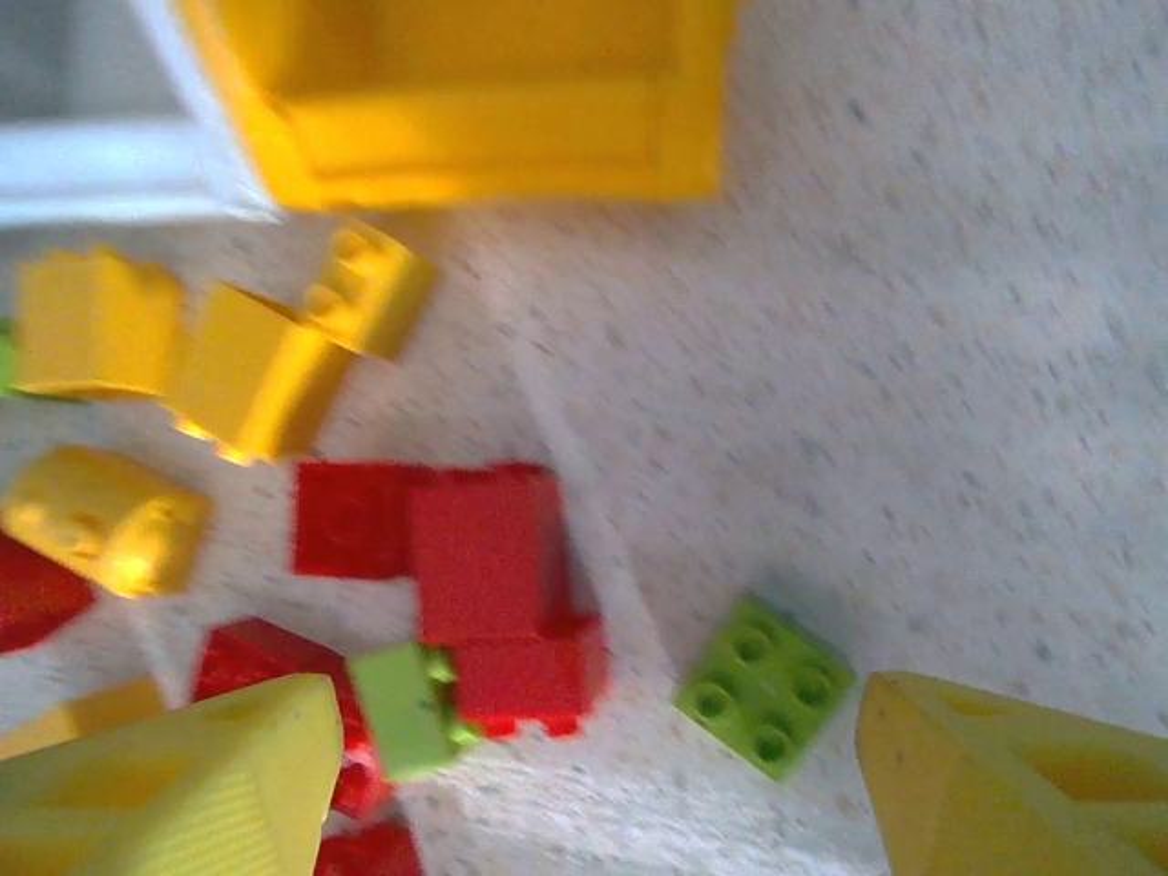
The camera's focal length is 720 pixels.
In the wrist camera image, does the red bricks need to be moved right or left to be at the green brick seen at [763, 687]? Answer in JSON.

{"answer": "right"}

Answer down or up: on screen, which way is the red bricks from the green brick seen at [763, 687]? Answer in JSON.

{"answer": "up"}

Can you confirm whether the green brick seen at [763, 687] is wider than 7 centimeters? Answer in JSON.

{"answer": false}

